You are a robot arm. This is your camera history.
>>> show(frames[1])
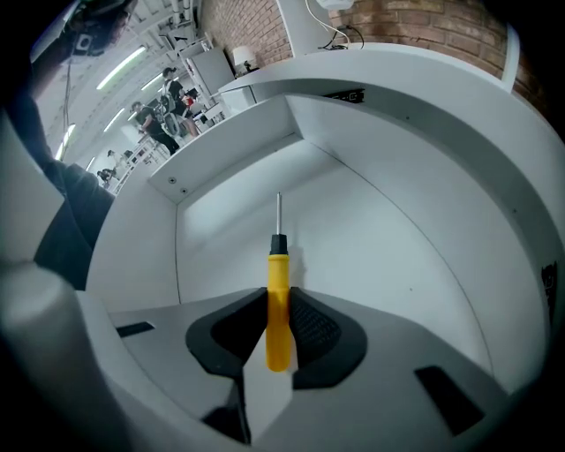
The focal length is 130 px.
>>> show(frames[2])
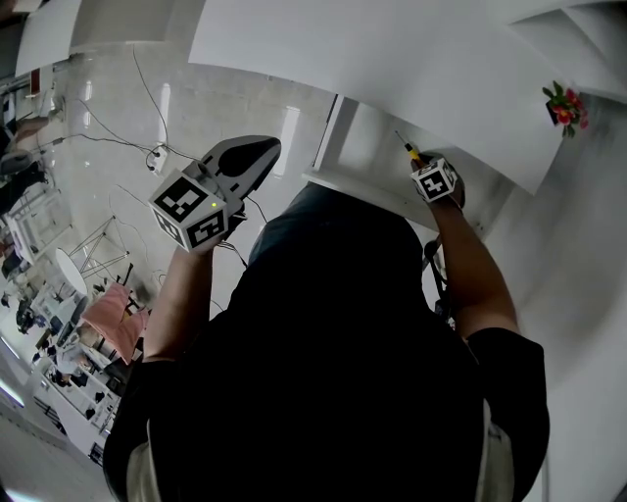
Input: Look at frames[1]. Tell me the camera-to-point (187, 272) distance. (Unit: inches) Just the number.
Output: 6.3
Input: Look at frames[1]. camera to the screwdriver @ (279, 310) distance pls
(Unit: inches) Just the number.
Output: 4.0
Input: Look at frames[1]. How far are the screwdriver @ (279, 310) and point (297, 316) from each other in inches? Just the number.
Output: 0.7
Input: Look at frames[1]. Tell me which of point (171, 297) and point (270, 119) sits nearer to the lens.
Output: point (171, 297)
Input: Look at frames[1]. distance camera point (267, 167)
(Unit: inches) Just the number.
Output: 8.3
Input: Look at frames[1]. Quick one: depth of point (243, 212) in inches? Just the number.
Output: 7.1
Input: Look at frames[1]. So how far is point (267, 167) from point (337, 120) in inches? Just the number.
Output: 5.0
